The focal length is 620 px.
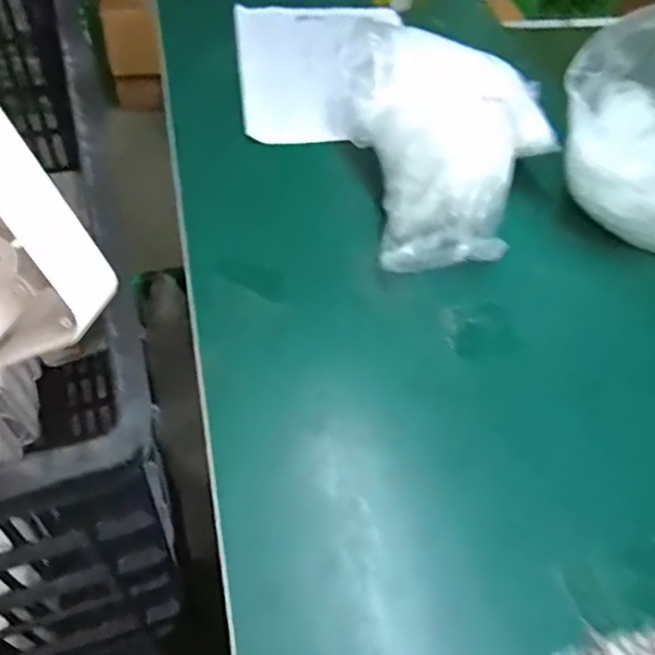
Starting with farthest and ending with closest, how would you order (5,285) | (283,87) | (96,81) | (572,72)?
(96,81), (283,87), (572,72), (5,285)

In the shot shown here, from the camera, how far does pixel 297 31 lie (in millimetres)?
761

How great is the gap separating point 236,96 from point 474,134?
0.298 m

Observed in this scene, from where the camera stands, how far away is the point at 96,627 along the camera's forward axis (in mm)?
490

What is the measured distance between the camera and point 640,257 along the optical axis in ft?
1.880

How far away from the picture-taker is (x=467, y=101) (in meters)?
0.508

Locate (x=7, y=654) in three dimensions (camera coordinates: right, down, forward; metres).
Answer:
(-0.246, 0.251, 0.473)

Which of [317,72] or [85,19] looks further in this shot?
[85,19]

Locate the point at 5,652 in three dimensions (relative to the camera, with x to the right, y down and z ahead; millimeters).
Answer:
(-246, 249, 471)

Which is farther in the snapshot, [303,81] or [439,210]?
[303,81]

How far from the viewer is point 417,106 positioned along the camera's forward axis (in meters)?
0.517

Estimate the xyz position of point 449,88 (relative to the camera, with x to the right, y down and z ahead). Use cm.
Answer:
(10.2, -19.9, 51.6)

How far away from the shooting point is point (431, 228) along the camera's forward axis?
484mm

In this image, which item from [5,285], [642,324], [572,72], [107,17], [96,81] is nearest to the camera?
[5,285]

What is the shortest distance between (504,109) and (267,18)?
41.5 centimetres

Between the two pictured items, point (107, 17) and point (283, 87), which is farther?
point (107, 17)

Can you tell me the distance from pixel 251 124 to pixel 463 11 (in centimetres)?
41.9

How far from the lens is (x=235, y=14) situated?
78.0 centimetres

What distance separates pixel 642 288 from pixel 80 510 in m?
0.512

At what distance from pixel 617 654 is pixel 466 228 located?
284 millimetres

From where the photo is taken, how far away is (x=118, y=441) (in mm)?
301

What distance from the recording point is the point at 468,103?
50.8cm
